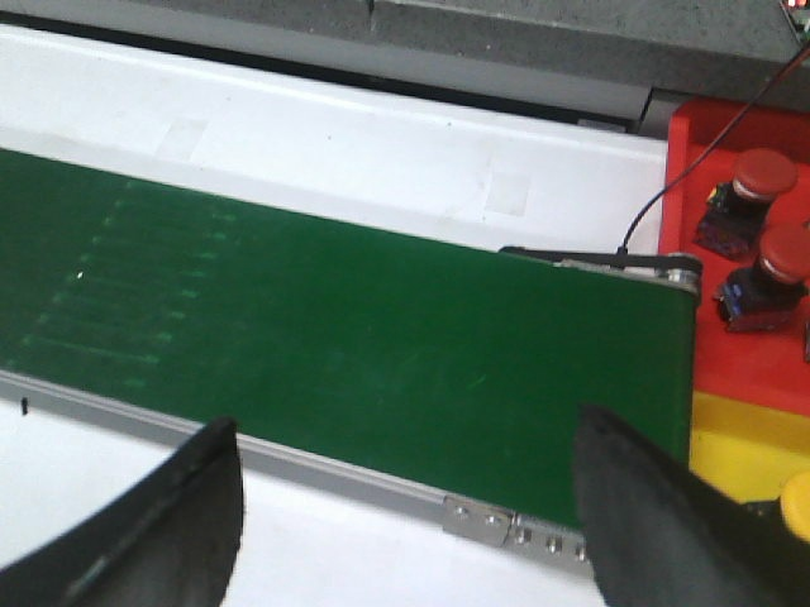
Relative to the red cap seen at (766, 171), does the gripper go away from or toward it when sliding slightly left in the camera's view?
away from

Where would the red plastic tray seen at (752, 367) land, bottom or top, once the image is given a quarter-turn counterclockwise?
top

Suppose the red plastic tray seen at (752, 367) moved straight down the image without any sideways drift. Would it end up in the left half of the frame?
no

